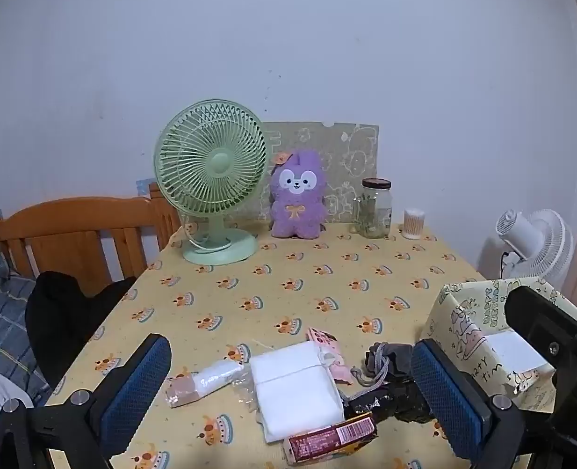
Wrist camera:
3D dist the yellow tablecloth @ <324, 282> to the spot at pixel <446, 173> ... 0.56 m.
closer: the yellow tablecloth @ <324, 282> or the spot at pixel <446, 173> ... The yellow tablecloth @ <324, 282>.
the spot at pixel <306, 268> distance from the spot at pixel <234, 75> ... 0.53 m.
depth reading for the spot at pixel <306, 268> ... 0.56 m.
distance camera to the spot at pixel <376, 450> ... 0.20 m.
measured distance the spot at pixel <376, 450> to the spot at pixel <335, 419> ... 0.06 m.
